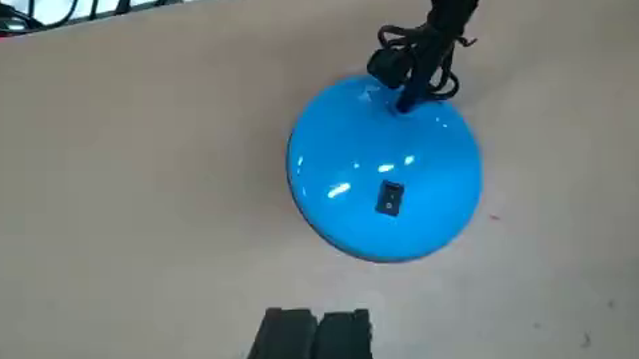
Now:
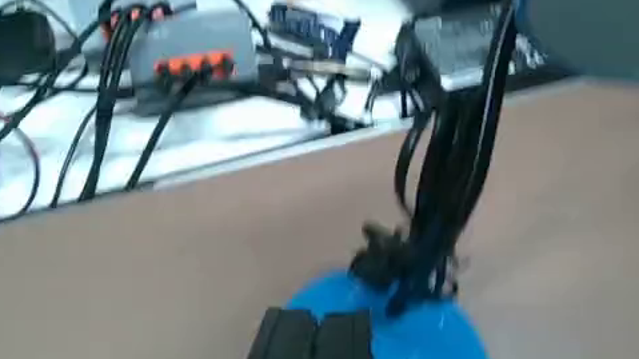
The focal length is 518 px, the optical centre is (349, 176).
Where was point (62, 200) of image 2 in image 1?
[99, 12]
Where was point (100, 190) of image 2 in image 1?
[134, 3]
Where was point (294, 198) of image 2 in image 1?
[312, 17]
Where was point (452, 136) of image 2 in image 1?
out of view
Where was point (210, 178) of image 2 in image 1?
out of view
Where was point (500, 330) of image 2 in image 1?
[490, 132]
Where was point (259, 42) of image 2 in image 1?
out of view
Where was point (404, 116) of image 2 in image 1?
out of view
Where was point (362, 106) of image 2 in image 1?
out of view
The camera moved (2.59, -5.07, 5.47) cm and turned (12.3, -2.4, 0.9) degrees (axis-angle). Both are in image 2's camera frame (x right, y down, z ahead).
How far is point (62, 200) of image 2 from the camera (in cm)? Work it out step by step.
Same point in image 1: (99, 12)
Lens distortion: small
Corrected for the turn = (99, 12) rotated by (-12.3, 2.4, -0.9) degrees = (133, 134)
Shift in x = 133 - 62 = 71 px
Pixels from centre = 133 - 349 = -216 px
Depth = (focal length * move right - pixels from centre * move ahead) / shift = (518 * 2.59 - (-216) * 5.47) / 71 = (1341.62 - (-1181.52)) / 71 = 2523.14 / 71 = 35.5 cm
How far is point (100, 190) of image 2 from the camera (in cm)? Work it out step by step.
Same point in image 1: (134, 3)
Lens distortion: small
Corrected for the turn = (134, 3) rotated by (-12.3, 2.4, -0.9) degrees = (166, 125)
Shift in x = 166 - 100 = 66 px
Pixels from centre = 166 - 349 = -183 px
Depth = (focal length * move right - pixels from centre * move ahead) / shift = (518 * 2.59 - (-183) * 5.47) / 66 = (1341.62 - (-1001.01)) / 66 = 2342.63 / 66 = 35.5 cm
